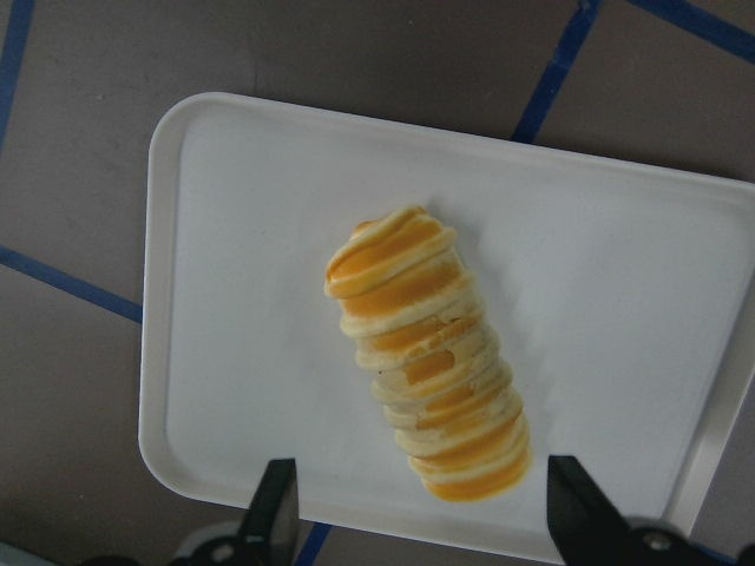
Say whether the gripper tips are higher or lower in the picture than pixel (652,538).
higher
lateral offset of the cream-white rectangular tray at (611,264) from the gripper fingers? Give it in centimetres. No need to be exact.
10 centimetres right
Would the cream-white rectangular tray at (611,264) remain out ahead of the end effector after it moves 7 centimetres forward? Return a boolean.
true
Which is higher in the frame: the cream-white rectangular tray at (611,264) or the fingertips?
the cream-white rectangular tray at (611,264)
